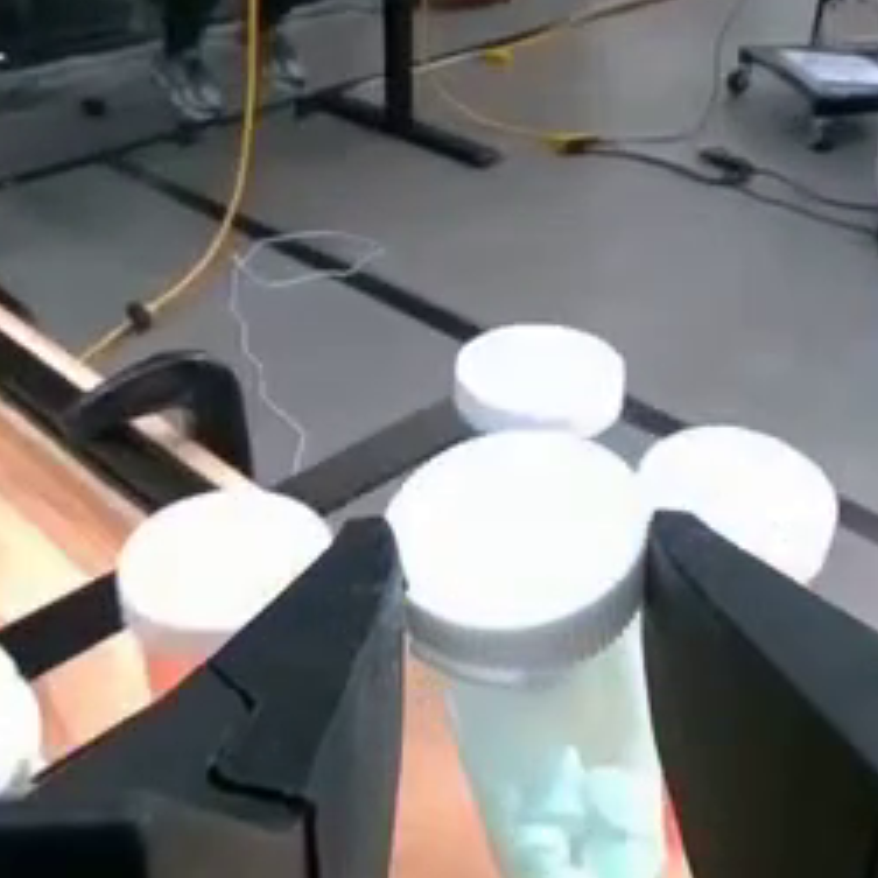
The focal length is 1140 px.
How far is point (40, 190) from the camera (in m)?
2.867
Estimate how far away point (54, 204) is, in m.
2.801
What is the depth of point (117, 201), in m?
2.824
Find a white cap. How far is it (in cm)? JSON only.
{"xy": [725, 473], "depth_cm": 15.7}
